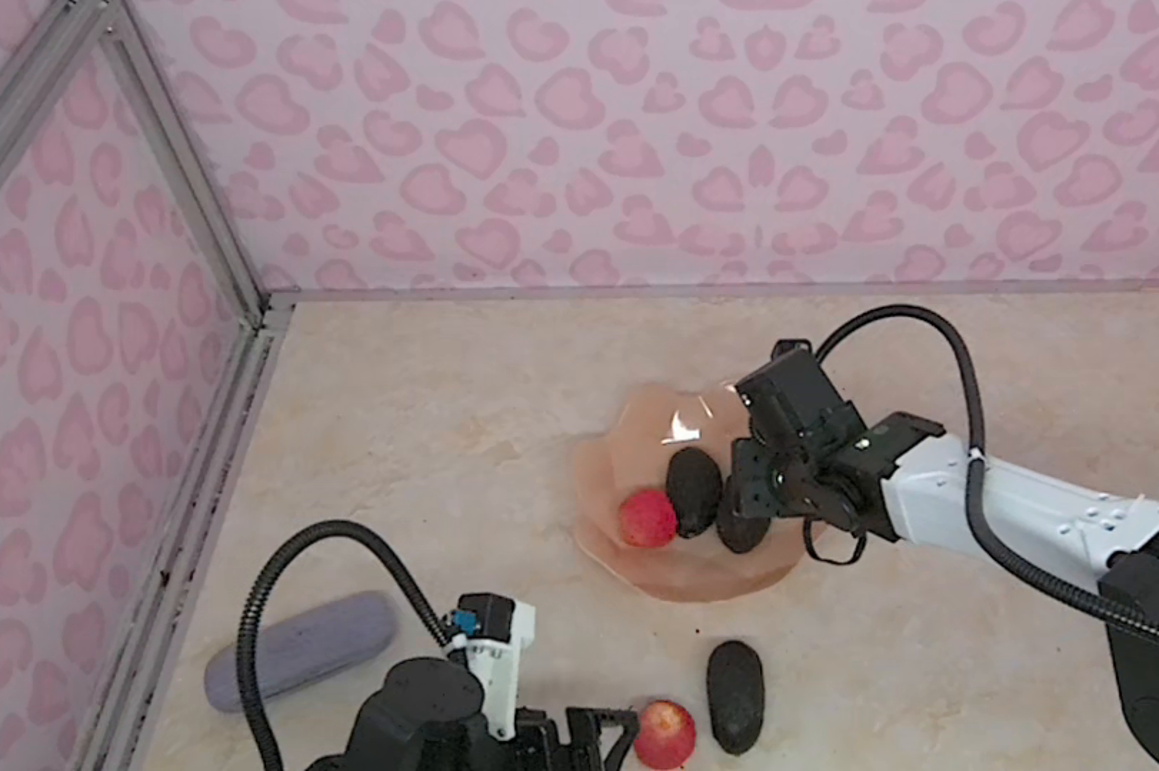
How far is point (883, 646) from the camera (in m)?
0.955
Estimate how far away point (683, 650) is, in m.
0.951
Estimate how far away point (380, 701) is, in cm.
58.1
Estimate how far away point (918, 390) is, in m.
1.141
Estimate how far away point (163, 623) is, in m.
0.998
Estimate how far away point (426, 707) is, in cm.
58.6
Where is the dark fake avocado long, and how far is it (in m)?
(695, 483), 1.025 m
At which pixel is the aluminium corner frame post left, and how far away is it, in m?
(206, 182), 1.132 m
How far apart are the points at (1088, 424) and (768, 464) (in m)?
0.423
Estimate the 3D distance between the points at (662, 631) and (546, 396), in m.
0.305
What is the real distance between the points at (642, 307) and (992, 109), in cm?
43.6
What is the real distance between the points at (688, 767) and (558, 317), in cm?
53.8
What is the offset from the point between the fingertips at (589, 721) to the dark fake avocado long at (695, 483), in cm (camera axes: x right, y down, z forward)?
7.5, -15.2, 24.4
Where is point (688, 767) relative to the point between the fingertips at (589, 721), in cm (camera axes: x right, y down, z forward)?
7.0, 7.0, 10.2
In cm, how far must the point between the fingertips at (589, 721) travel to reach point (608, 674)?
15.7
